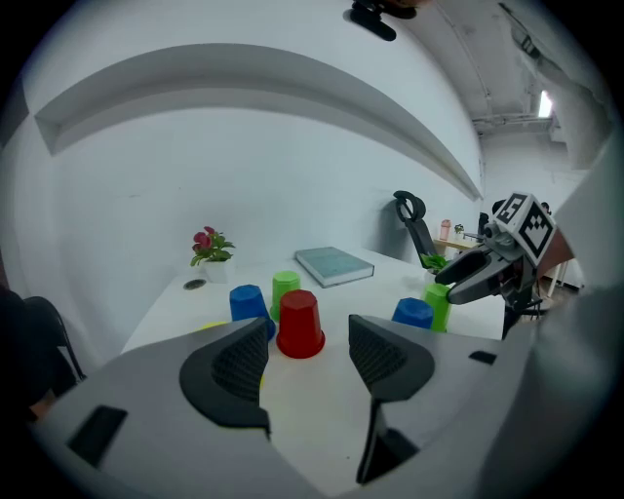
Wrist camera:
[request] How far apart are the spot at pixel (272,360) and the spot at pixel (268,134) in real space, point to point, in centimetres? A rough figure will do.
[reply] 62 centimeters
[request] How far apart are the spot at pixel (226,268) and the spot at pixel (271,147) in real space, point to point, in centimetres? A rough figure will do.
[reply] 42 centimeters
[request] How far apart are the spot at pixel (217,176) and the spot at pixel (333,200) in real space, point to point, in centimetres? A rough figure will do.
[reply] 44 centimeters
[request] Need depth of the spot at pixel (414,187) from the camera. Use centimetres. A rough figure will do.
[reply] 85 centimeters
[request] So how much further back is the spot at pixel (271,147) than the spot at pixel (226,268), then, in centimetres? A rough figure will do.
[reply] 8 centimeters
